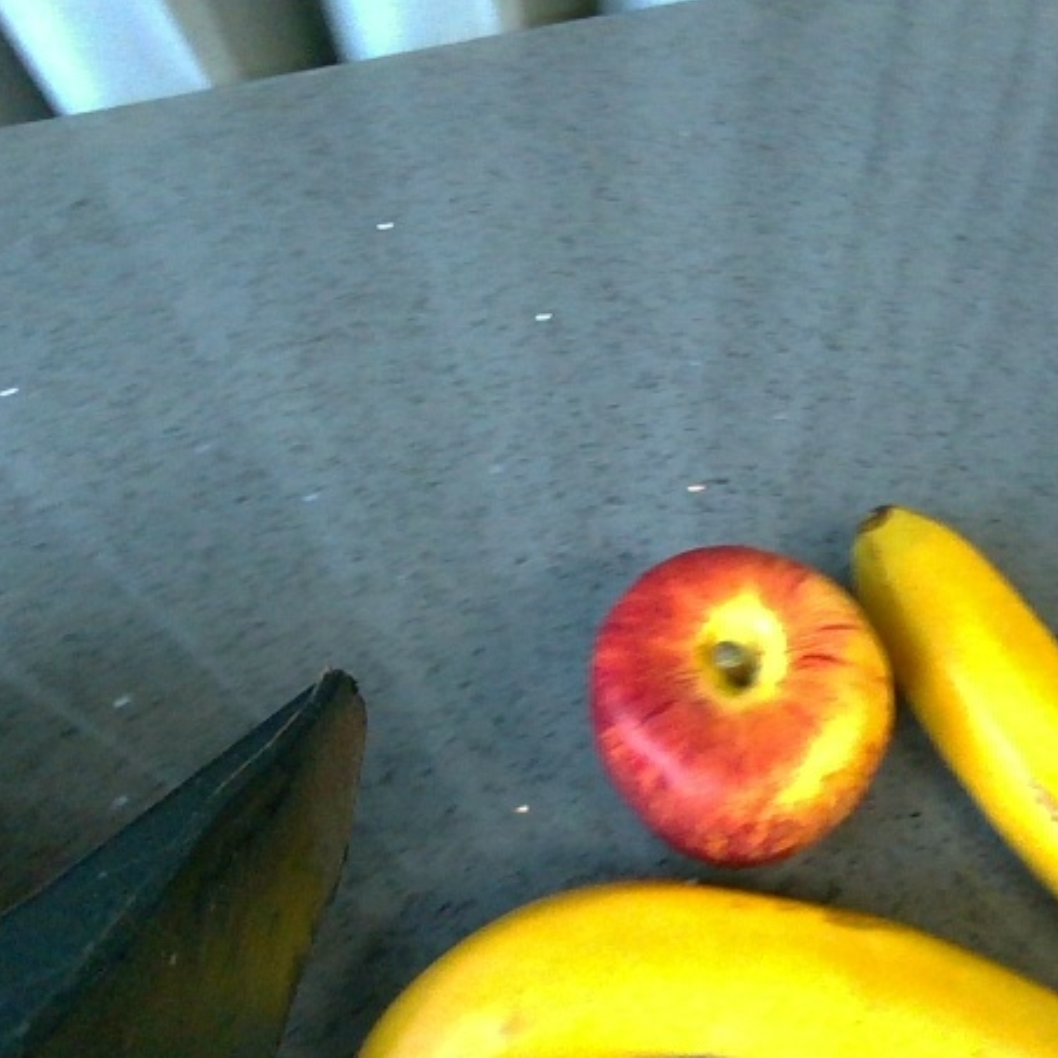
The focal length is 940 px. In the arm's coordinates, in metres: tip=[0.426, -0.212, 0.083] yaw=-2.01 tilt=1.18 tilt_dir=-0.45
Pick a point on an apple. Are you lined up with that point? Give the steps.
Apple: at (740, 694)
Spot straight below the gripper: (663, 948)
Offset right in the picture ~ 0.015 m
Offset up in the picture ~ 0.047 m
Picture right, in the arm's axes = (cos(yaw), sin(yaw)) = (cos(-2.01), sin(-2.01)) = (-0.425, -0.905)
Picture up, in the arm's axes = (-sin(yaw), cos(yaw)) = (0.905, -0.425)
Move = offset right * picture right + offset up * picture up = 0.015 * (-0.425, -0.905) + 0.047 * (0.905, -0.425) = (0.036, -0.034) m
Target = tip + move = (0.426, -0.212) + (0.036, -0.034) = (0.462, -0.246) m
Length of the move = sqrt(0.036**2 + (-0.034)**2) = 0.050 m
Lined up (within 0.02 m)? 0.050 >= 0.02, so no
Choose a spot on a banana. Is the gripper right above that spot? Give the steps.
Banana: at (1012, 712)
Spot straight below the gripper: (663, 948)
Offset right in the picture ~ 0.083 m
Offset up in the picture ~ 0.052 m
Picture right, in the arm's axes = (cos(yaw), sin(yaw)) = (cos(-2.01), sin(-2.01)) = (-0.425, -0.905)
Picture up, in the arm's axes = (-sin(yaw), cos(yaw)) = (0.905, -0.425)
Move = offset right * picture right + offset up * picture up = 0.083 * (-0.425, -0.905) + 0.052 * (0.905, -0.425) = (0.012, -0.097) m
Target = tip + move = (0.426, -0.212) + (0.012, -0.097) = (0.438, -0.309) m
Length of the move = sqrt(0.012**2 + (-0.097)**2) = 0.098 m
Lined up (within 0.02 m)? 0.098 >= 0.02, so no
